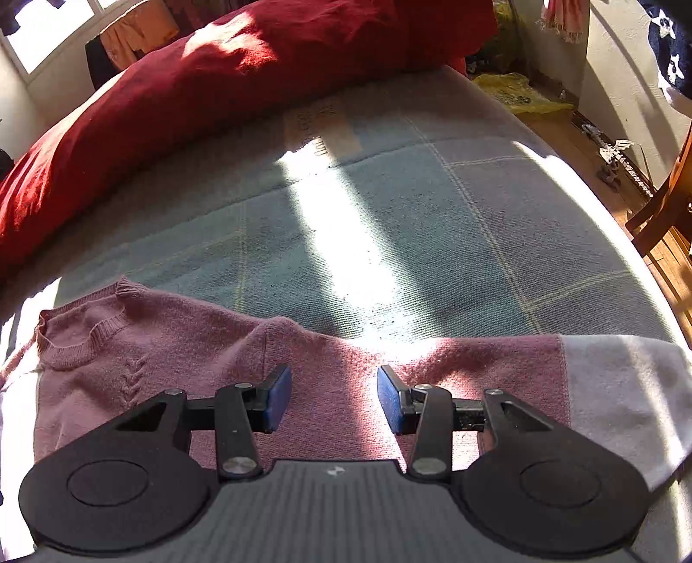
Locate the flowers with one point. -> No flowers in view, so I can't say.
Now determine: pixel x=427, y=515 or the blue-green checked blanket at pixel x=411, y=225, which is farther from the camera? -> The blue-green checked blanket at pixel x=411, y=225.
